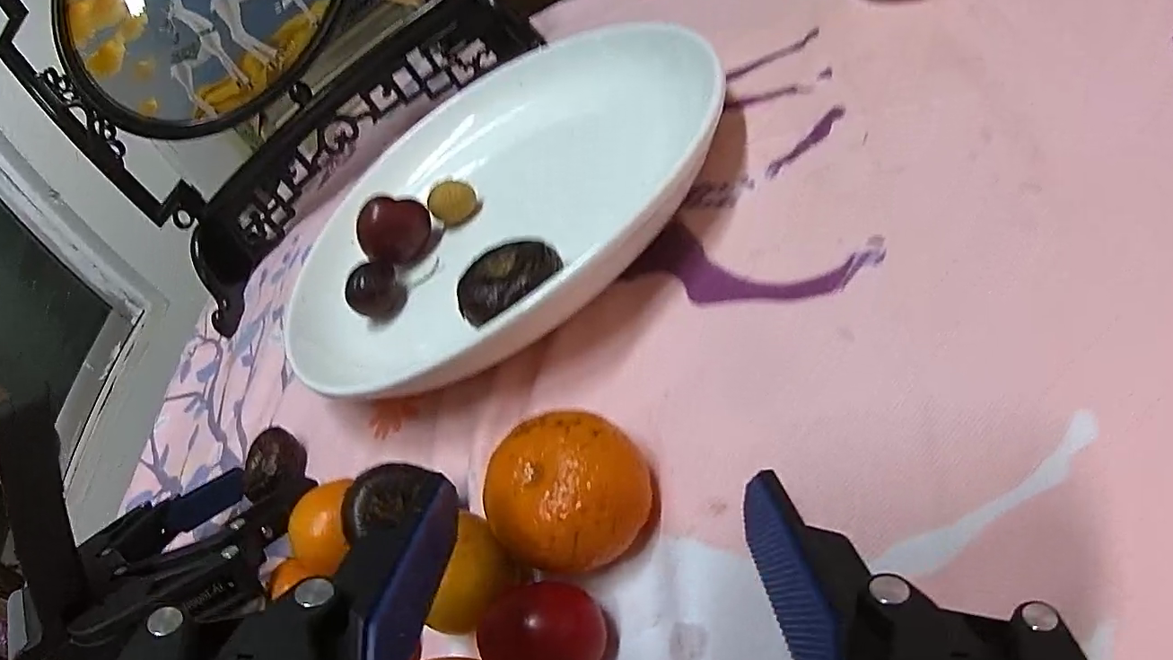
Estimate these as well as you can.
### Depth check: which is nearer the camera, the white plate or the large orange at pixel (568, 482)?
the large orange

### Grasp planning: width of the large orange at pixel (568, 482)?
about 43 mm

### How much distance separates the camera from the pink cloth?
about 132 mm

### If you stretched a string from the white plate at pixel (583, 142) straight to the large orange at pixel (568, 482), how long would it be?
about 201 mm

